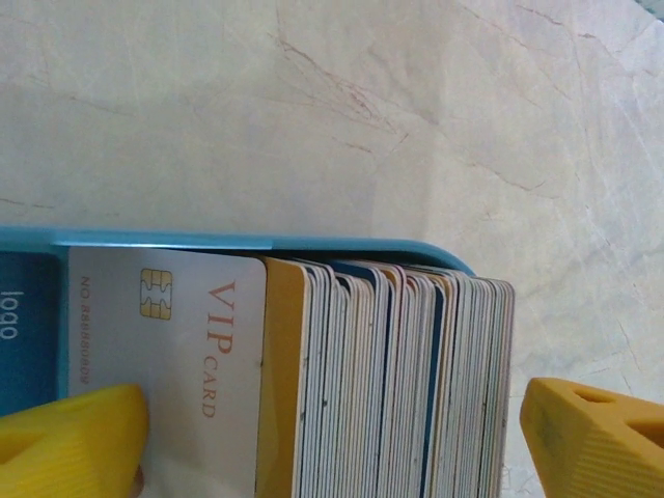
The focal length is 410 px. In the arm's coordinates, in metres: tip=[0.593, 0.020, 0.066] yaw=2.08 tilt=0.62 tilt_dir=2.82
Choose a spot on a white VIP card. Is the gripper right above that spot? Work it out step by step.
White VIP card: at (198, 354)
Spot straight below the gripper: (333, 404)
Error right in the image ≈ -0.029 m
Error up in the image ≈ 0.016 m
Image right, in the arm's axes = (cos(yaw), sin(yaw)) = (cos(2.08), sin(2.08)) = (-0.487, 0.873)
Image up, in the arm's axes = (-sin(yaw), cos(yaw)) = (-0.873, -0.487)
Move = error right · image right + error up · image up = -0.029 · (-0.487, 0.873) + 0.016 · (-0.873, -0.487) = (0.000, -0.033) m
Target = tip + move = (0.593, 0.020) + (0.000, -0.033) = (0.593, -0.013) m
Distance to move = √(0.000² + (-0.033)²) = 0.033 m
Lined up (within 0.02 m)? 0.033 ≥ 0.02, so no
